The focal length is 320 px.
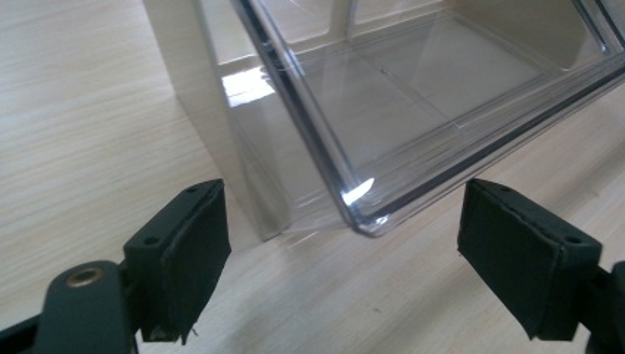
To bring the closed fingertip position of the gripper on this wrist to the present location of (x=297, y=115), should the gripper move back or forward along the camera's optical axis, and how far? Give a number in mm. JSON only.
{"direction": "back", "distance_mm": 44}

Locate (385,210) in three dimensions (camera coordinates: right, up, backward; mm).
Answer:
(16, -7, -72)

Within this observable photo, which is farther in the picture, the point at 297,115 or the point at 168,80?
the point at 168,80

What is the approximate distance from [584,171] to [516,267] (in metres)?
0.16

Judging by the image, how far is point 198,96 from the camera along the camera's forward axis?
5.80 inches

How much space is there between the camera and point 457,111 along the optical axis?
21.3 centimetres

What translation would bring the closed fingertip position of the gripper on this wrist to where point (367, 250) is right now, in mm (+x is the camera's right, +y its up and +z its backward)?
(16, -27, -37)

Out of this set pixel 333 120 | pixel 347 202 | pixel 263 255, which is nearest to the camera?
pixel 347 202

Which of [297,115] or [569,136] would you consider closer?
[297,115]

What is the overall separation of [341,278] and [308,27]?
210mm

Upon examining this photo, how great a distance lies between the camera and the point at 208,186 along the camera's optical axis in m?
0.09

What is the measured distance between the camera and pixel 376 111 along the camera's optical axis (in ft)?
0.68

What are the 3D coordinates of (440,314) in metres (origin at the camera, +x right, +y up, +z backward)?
(0.054, -0.058, -0.135)

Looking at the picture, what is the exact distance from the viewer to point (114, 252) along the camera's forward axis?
14.3 cm

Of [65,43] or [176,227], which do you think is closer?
[176,227]

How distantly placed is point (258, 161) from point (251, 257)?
0.176ft

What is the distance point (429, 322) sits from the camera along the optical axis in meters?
0.13

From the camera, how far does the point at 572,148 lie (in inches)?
7.87

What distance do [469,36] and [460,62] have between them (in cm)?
4.4

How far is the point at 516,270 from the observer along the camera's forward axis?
0.248 feet

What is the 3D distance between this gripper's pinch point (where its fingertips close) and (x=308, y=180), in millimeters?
60

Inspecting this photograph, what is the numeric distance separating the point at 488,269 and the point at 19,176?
0.21 meters

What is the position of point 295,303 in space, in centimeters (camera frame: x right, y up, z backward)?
(-0.7, -5.3, -13.4)

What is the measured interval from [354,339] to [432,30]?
10.07 inches

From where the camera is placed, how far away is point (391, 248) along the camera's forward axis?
0.498 feet

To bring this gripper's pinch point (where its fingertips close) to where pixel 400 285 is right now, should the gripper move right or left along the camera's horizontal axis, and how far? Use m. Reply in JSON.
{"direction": "right", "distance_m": 0.029}

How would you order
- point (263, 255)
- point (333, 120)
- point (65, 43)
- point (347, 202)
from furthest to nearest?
point (65, 43) → point (333, 120) → point (263, 255) → point (347, 202)
